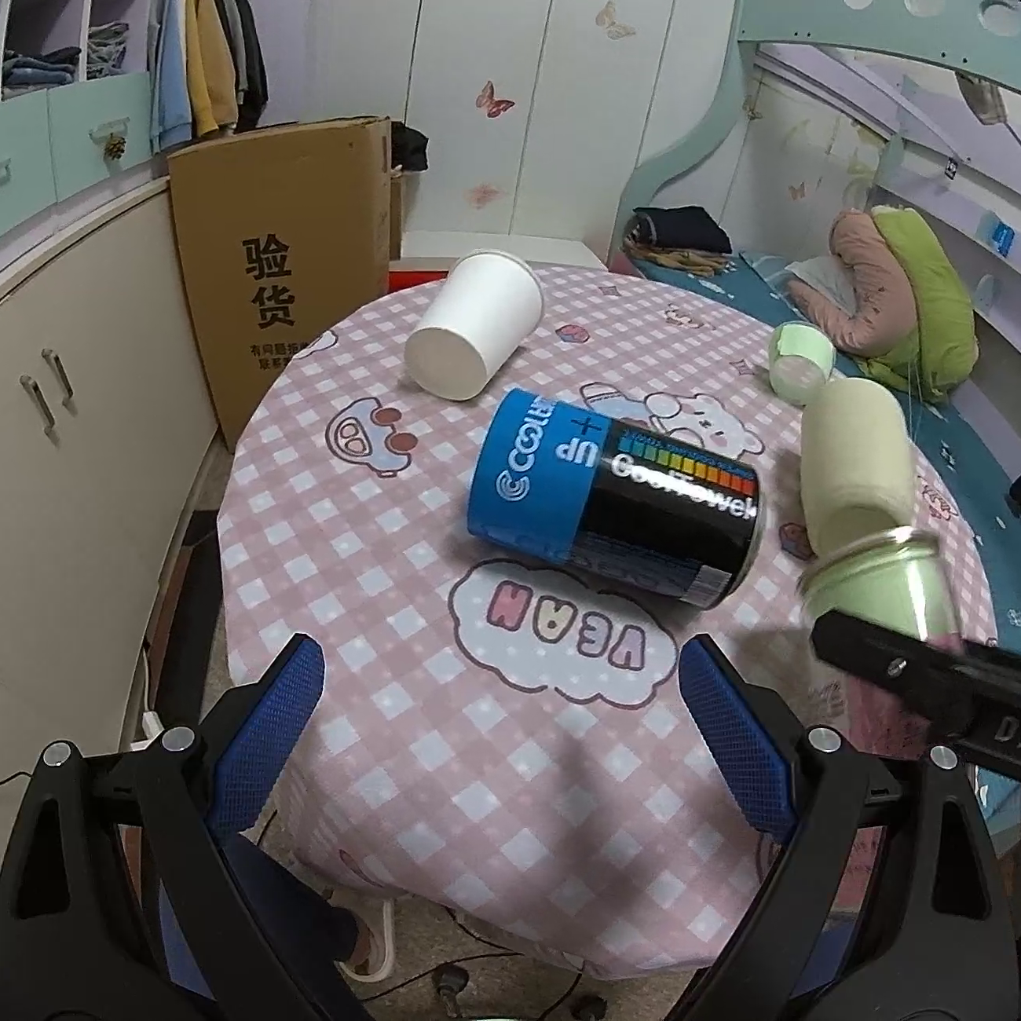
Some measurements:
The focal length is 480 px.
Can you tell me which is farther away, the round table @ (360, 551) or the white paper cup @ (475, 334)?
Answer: The white paper cup is deeper.
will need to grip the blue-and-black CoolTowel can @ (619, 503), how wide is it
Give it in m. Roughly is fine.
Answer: Somewhere near 0.06 m.
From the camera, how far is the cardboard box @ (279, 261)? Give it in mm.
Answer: Looks like 823 mm.
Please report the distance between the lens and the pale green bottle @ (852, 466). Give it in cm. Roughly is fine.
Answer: 20 cm.
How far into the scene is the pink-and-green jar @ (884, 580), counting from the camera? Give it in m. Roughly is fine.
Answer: Close to 0.12 m.
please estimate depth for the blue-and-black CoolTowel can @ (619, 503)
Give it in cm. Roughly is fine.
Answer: The blue-and-black CoolTowel can @ (619, 503) sits about 17 cm away.
